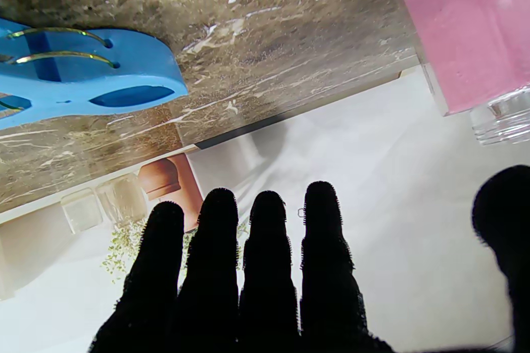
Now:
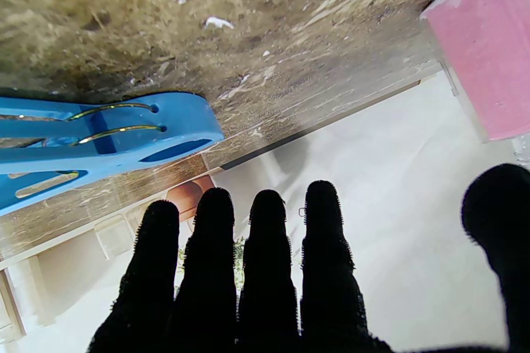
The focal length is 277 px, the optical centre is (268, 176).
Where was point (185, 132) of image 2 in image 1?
[140, 72]
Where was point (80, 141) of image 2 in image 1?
[17, 60]
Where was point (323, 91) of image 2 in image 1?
[299, 65]
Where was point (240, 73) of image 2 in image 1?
[205, 21]
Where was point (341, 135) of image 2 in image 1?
[320, 123]
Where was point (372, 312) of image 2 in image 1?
hidden
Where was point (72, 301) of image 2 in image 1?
[33, 275]
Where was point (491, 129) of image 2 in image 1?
[451, 100]
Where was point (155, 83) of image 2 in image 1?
[109, 14]
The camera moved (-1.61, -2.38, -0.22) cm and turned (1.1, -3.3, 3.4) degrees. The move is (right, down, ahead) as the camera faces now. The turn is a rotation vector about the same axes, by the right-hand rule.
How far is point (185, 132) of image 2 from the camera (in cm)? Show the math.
Same point in image 1: (140, 72)
Lens distortion: small
Without the rotation = (140, 72) rotated by (-1.1, 3.3, -3.4) degrees = (154, 88)
Parallax in y = 88 - 132 = -44 px
Pixels from centre = 88 - 176 = -88 px
Depth = (focal length × move down - pixels from centre × move ahead) / parallax = (277 × (-2.38) - (-88) × (-0.22)) / (-44) = (-659.26 - 19.36) / (-44) = -678.62 / (-44) = 15.4 cm
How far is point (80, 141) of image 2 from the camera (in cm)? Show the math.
Same point in image 1: (17, 60)
Lens distortion: small
Without the rotation = (17, 60) rotated by (-1.1, 3.3, -3.4) degrees = (40, 85)
Parallax in y = 85 - 141 = -56 px
Pixels from centre = 85 - 176 = -91 px
Depth = (focal length × move down - pixels from centre × move ahead) / parallax = (277 × (-2.38) - (-91) × (-0.22)) / (-56) = (-659.26 - 20.02) / (-56) = -679.28 / (-56) = 12.1 cm
